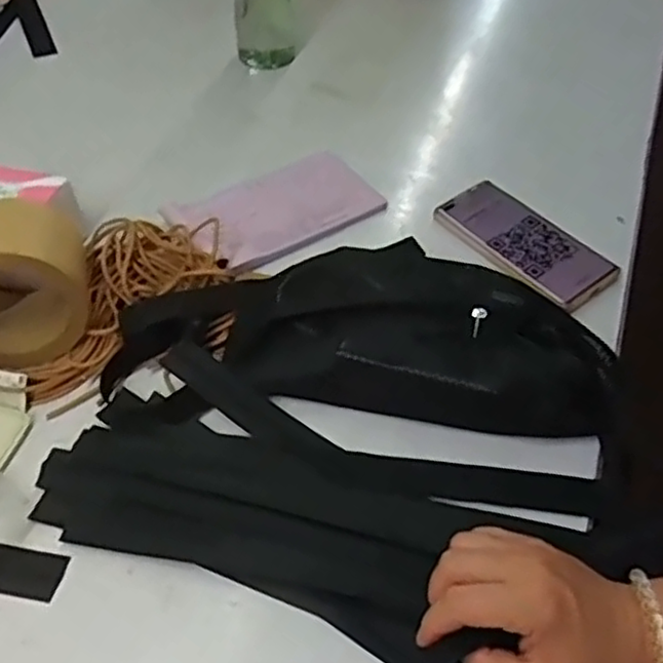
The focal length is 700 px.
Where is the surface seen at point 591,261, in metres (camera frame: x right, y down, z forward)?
(0.228, -0.062, 0.618)

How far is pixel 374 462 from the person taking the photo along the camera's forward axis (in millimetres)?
500

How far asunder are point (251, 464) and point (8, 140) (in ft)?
1.673

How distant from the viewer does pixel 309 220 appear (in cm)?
66.4

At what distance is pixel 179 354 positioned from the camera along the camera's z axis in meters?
0.529

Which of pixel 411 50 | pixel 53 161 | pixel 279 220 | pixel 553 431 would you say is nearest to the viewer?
pixel 553 431

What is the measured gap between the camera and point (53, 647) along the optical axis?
0.420 metres

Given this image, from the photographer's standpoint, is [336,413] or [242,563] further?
[336,413]

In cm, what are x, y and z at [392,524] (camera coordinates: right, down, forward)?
(4.0, 12.7, 46.3)

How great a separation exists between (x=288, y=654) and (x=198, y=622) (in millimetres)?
58

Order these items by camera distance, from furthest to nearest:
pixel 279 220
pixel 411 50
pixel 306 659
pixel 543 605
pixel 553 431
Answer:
pixel 411 50 → pixel 279 220 → pixel 553 431 → pixel 306 659 → pixel 543 605

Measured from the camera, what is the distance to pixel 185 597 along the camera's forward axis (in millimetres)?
436

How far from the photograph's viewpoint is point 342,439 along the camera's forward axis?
1.685 ft

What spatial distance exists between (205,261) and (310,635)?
31.1 centimetres

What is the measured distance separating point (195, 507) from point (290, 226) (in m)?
0.291

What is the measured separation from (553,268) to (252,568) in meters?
0.362

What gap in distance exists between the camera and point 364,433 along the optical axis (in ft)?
1.693

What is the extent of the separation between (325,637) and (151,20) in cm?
79.8

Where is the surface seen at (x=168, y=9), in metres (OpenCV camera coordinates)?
(-0.215, -0.424, 0.928)

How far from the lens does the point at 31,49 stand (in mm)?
884

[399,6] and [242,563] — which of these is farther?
[399,6]

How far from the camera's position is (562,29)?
0.954 meters
